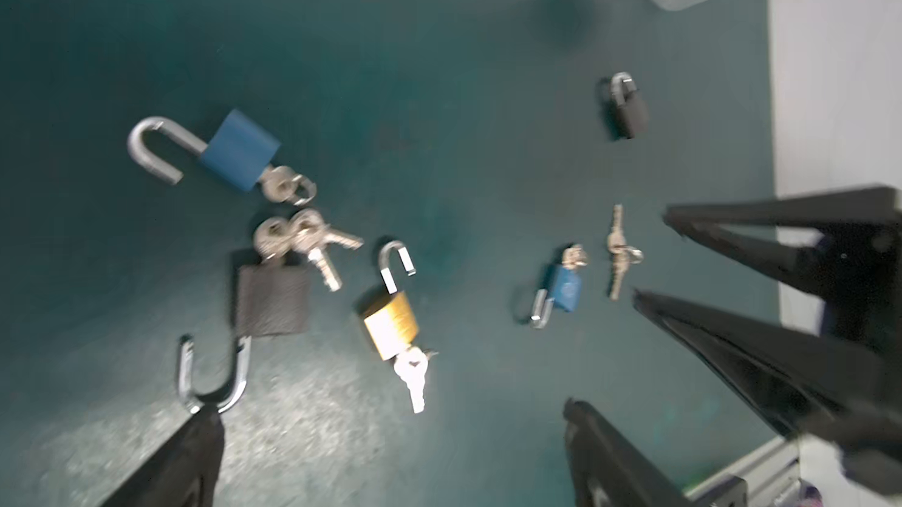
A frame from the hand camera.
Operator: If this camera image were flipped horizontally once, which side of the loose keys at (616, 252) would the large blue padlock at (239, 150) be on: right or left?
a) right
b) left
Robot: a
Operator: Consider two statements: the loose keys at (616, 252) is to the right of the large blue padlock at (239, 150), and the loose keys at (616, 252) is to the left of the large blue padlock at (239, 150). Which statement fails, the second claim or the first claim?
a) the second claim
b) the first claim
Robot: a
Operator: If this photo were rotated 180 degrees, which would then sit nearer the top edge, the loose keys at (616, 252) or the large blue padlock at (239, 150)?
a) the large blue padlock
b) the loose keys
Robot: b
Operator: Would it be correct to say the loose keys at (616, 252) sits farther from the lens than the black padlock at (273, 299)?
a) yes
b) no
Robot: a
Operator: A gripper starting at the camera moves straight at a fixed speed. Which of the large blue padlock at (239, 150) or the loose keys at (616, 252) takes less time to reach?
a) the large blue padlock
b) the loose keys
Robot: a
